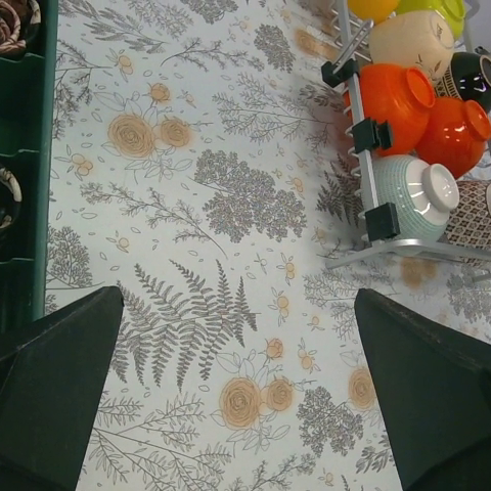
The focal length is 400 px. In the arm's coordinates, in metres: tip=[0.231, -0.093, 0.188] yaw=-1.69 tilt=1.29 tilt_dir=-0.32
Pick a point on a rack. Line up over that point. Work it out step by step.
Rack: at (357, 43)
Spot straight below the gripper: (104, 341)
Error right in the image: about 0.188 m
Error up in the image: about 0.299 m
Image right, in the arm's axes = (cos(yaw), sin(yaw)) = (cos(-1.69), sin(-1.69)) = (-0.119, -0.993)
Image up, in the arm's axes = (-sin(yaw), cos(yaw)) = (0.993, -0.119)
Move = error right * image right + error up * image up = 0.188 * (-0.119, -0.993) + 0.299 * (0.993, -0.119) = (0.275, -0.222) m
Goal = tip + move = (0.231, -0.093) + (0.275, -0.222) = (0.506, -0.315) m
Length of the move = sqrt(0.275^2 + (-0.222)^2) = 0.353 m
Lined up before the move (within 0.02 m)? 0.353 >= 0.02, so no
